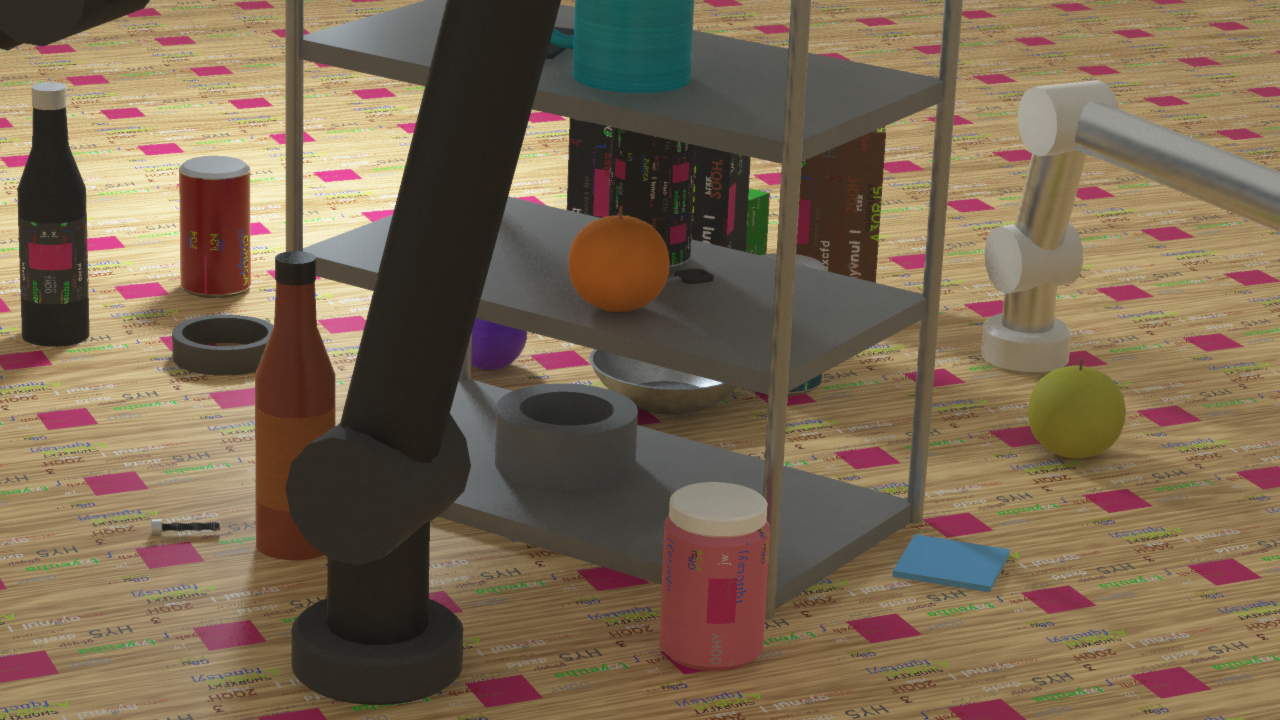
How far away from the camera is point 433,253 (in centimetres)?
199.0

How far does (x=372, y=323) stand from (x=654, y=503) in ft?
1.456

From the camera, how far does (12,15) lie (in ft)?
6.806

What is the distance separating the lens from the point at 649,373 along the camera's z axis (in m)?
2.705

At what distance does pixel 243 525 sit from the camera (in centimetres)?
237.8

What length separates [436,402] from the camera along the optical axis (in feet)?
6.715

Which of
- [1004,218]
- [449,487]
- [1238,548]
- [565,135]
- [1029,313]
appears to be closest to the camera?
[449,487]

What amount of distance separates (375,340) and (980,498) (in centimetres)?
65.5

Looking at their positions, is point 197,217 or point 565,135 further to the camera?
point 565,135

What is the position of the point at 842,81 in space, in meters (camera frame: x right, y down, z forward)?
(0.152, -0.209, 2.300)

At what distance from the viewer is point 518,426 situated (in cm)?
242.4

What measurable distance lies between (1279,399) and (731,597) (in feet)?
2.583

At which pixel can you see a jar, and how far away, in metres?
[714,576], 2.136 metres

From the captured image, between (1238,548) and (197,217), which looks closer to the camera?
(1238,548)

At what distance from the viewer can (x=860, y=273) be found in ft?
9.406

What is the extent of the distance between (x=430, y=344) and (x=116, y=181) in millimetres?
1275

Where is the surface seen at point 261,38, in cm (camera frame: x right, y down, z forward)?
(-46.9, -39.8, 380.1)

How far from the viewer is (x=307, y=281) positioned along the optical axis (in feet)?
7.424
